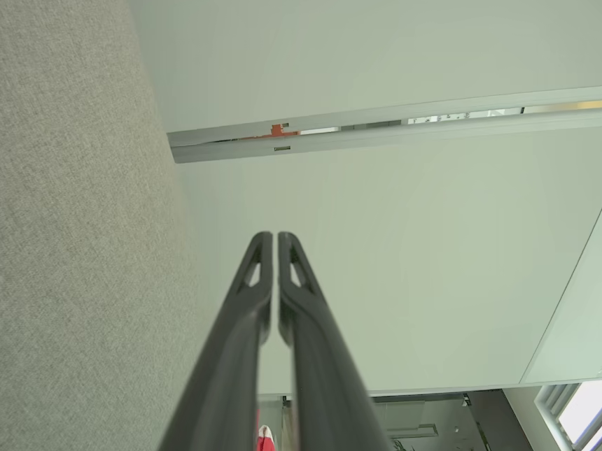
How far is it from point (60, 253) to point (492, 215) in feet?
2.97

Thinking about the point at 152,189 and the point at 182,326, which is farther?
the point at 182,326

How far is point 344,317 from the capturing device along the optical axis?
1.04m

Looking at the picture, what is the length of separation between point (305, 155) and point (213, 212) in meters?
0.26

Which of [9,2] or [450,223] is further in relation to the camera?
[450,223]

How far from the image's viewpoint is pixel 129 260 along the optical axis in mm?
268

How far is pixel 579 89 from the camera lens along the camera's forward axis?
2.284 ft

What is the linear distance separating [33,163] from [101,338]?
0.413 feet

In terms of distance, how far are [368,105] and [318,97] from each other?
0.339 feet

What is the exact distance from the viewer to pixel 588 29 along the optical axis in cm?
63.6

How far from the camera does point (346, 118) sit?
0.71 metres

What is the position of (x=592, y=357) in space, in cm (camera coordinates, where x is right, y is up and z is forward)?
(98.2, -44.7, 121.5)

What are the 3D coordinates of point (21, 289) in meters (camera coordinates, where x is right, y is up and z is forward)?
(-0.147, -0.034, 0.162)

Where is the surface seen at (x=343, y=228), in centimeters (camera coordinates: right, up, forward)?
(10.3, -0.6, 86.5)

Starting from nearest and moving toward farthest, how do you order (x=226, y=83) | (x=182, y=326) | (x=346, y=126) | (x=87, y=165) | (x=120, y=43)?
(x=87, y=165) → (x=120, y=43) → (x=182, y=326) → (x=226, y=83) → (x=346, y=126)

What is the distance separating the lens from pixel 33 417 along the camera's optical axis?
0.540ft

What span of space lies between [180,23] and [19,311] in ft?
2.00

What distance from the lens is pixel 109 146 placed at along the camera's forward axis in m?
0.26

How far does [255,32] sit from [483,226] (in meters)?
0.69

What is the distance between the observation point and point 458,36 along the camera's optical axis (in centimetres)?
63.9

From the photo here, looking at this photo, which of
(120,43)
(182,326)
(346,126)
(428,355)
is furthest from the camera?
(428,355)

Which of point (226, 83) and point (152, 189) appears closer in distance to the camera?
point (152, 189)

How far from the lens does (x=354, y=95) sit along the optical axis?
689 mm
